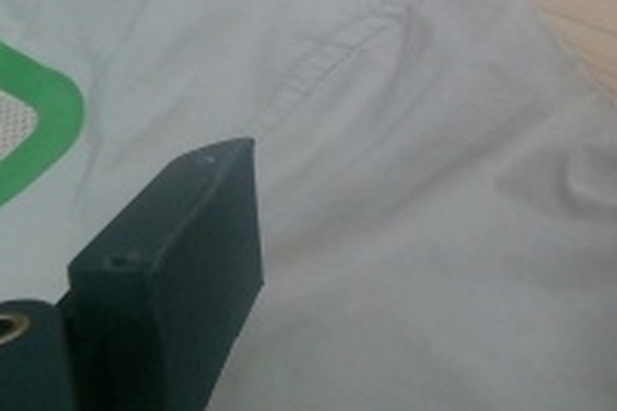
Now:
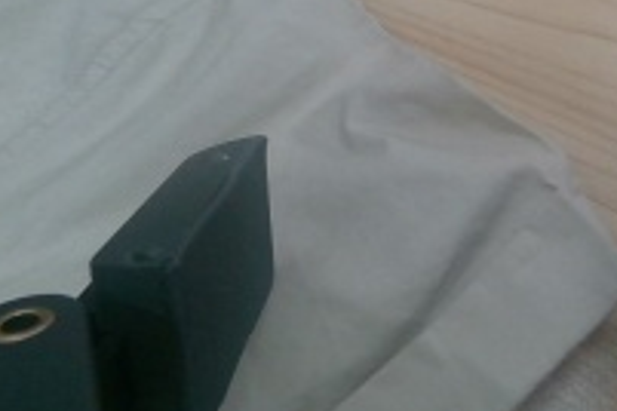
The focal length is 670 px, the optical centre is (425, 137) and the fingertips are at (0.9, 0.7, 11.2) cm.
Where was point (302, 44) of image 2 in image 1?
[509, 87]
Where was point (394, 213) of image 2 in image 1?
out of view
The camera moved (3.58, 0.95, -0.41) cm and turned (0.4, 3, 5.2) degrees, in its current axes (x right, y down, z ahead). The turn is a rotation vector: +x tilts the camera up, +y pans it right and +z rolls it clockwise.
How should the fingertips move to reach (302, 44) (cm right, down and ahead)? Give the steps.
In image 1: (509, 87)
Lens distortion: small
Without the rotation = (509, 87) rotated by (-0.4, -3, -5.2) degrees = (469, 86)
Disparity in x = 469 − 302 = 167 px
Pixels from centre = 469 − 425 = 44 px
Depth = (focal length × move right − pixels from centre × move ahead) / disparity = (670 × 3.58 − 44 × (-0.41)) / 167 = (2398.6 − (-18.04)) / 167 = 2416.64 / 167 = 14.5 cm
Right of the camera = (x − centre x) × depth / focal length = (302 − 425) × 14.5 / 670 = -2.7 cm
Down from the camera = (y − centre y) × depth / focal length = (44 − 137) × 14.5 / 670 = -2.0 cm
Offset = (right, down, depth) − fingertips = (-2.7, -2.0, 14.5) − (0.9, 0.7, 11.2) = (-3.6, -2.7, 3.3) cm
Between the fingers? no
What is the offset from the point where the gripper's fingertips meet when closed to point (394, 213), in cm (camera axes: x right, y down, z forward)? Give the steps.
In image 1: out of view, so can't triangulate
Depth ≈ 11.1 cm
Right of the camera = (x − centre x) × depth / focal length = (394 − 425) × 11.1 / 670 = -0.5 cm
Down from the camera = (y − centre y) × depth / focal length = (213 − 137) × 11.1 / 670 = 1.3 cm
Offset = (right, down, depth) − fingertips = (-0.5, 1.3, 11.1) − (0.9, 0.7, 11.2) = (-1.4, 0.6, -0.1) cm
Between the fingers? yes
